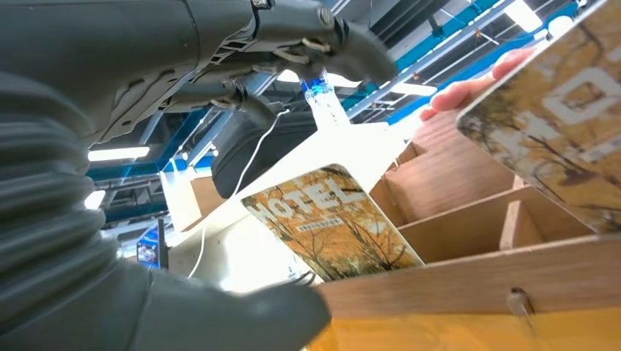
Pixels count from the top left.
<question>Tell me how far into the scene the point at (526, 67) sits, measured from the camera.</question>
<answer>about 48 millimeters</answer>
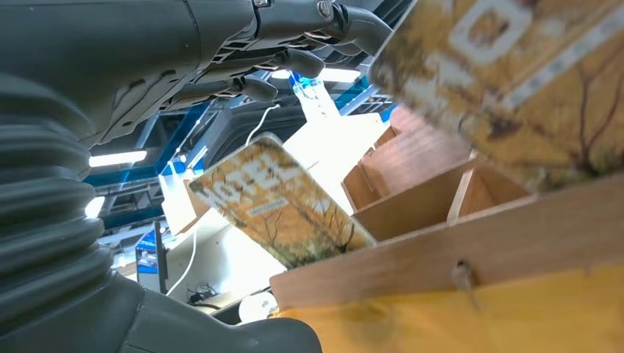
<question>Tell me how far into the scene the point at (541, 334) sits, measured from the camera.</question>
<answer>about 59 millimeters</answer>
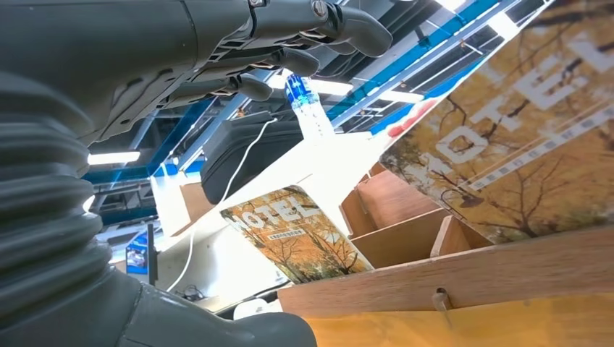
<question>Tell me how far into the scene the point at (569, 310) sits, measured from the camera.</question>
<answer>about 70 millimeters</answer>
